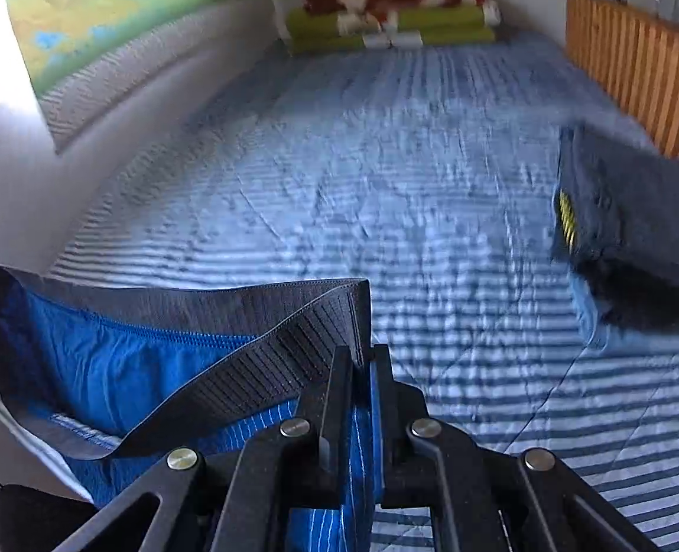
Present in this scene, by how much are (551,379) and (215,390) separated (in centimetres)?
33.3

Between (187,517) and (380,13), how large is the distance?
154.7 cm

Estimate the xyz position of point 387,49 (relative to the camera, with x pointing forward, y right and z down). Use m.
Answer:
(1.245, 0.181, -0.897)

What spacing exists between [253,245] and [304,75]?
892 mm

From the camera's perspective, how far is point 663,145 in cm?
53.4

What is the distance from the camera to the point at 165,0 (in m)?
0.847

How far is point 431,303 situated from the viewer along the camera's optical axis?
43.1 centimetres

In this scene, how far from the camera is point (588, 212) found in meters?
0.317

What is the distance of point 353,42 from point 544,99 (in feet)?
2.863

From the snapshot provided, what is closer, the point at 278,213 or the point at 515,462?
the point at 515,462

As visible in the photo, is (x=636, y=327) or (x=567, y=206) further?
(x=567, y=206)

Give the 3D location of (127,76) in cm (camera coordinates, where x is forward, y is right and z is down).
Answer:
(81.0, -62.7, -56.6)

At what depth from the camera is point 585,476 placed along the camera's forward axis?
0.253 meters

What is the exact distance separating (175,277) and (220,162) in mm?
357

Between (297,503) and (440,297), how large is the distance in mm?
391

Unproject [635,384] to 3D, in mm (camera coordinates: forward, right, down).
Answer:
(291, 322, 125)

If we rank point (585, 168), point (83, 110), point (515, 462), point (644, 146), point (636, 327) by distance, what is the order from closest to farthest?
1. point (515, 462)
2. point (636, 327)
3. point (585, 168)
4. point (644, 146)
5. point (83, 110)

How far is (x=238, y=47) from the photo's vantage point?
4.370ft

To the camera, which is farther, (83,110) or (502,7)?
(502,7)

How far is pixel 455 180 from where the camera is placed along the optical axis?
1.875ft

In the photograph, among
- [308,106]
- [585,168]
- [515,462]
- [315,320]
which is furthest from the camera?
[308,106]

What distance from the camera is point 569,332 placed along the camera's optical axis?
0.358 metres

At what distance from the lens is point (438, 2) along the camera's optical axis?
1073 mm
